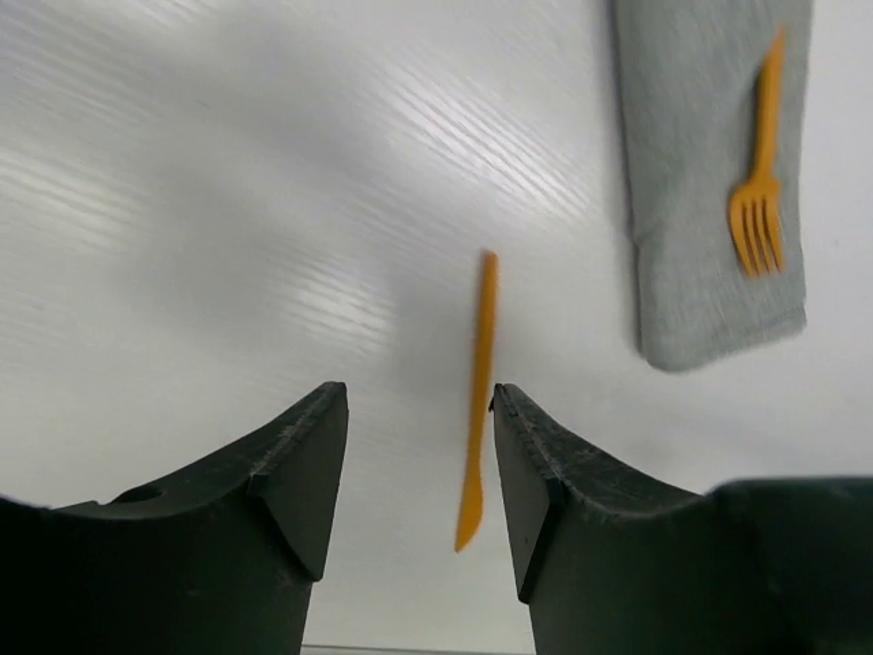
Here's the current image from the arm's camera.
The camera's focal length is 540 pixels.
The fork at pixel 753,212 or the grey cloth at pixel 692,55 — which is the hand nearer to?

The grey cloth.

